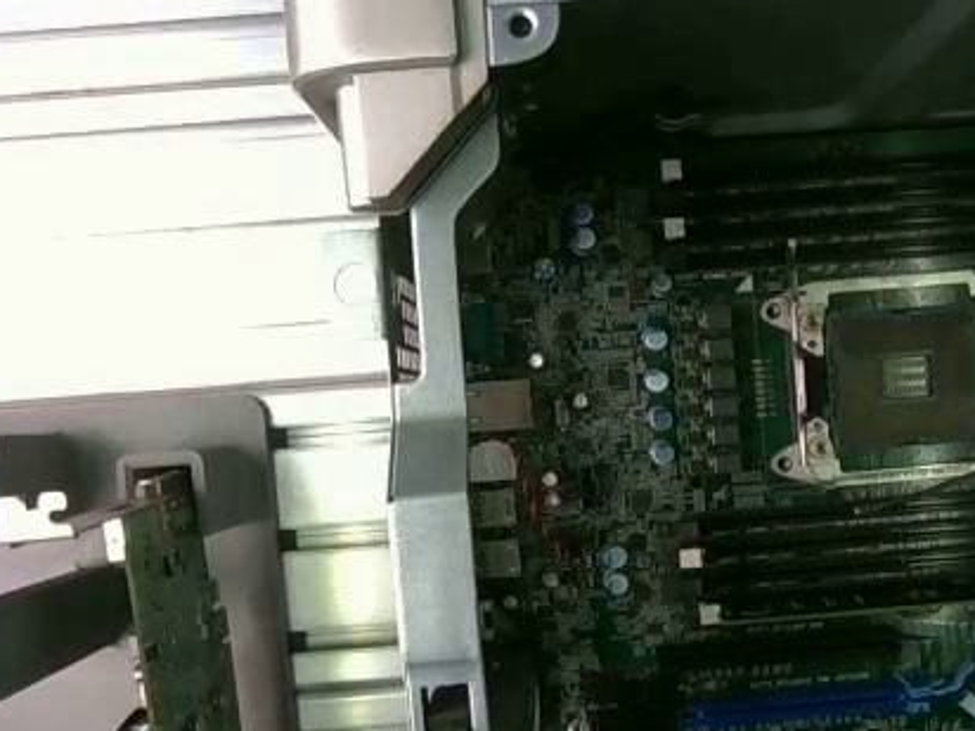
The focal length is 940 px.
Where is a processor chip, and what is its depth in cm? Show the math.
Location: (902, 367)
Opposite edges: (903, 309), (910, 446)
Size in the image = sqrt((910 - 903)**2 + (446 - 309)**2) = 137 px
True size ~ 5.0 cm
Distance = focal length * true size / size in the image = 940 * 5.0 / 137 = 34.3 cm
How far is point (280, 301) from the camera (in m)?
0.36
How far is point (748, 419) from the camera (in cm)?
34.1
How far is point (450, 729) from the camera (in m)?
0.19
